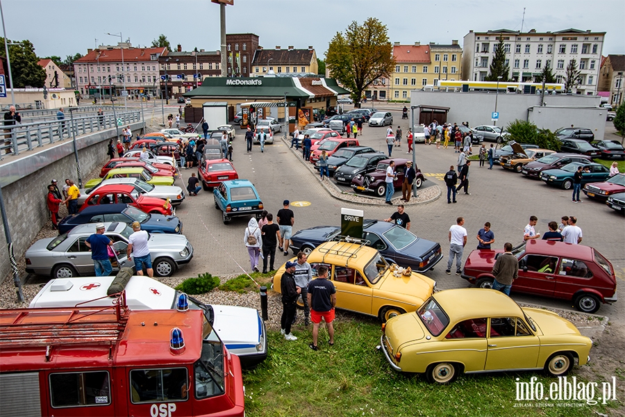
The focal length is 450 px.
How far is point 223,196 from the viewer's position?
1684 centimetres

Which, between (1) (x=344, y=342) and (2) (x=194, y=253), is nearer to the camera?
(1) (x=344, y=342)

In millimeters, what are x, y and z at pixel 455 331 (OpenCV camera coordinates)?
(2282, 1960, 7211)

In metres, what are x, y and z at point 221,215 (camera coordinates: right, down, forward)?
(-3.63, 0.26, 17.92)

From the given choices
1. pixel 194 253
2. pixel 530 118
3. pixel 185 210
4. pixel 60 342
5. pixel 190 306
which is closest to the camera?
pixel 60 342

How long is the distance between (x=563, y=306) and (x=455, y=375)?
5195 mm

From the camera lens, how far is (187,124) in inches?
1945

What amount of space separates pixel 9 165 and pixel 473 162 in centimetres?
2637

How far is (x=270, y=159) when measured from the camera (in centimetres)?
2994

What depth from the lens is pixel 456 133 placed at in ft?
110

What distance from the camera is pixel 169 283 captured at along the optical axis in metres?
11.4

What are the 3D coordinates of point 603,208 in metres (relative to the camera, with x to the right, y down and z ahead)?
(12.78, 0.02, 19.78)

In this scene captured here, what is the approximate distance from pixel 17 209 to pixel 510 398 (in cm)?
1400

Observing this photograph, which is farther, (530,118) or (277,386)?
(530,118)

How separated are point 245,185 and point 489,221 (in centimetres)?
939

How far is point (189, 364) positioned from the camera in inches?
196

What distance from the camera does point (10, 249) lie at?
10.7 m

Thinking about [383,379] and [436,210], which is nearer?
[383,379]

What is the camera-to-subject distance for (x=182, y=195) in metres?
18.6

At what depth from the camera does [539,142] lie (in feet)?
110

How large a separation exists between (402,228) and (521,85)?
42.5 m

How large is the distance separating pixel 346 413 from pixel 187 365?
2681 mm

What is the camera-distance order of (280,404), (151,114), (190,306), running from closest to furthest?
(280,404), (190,306), (151,114)
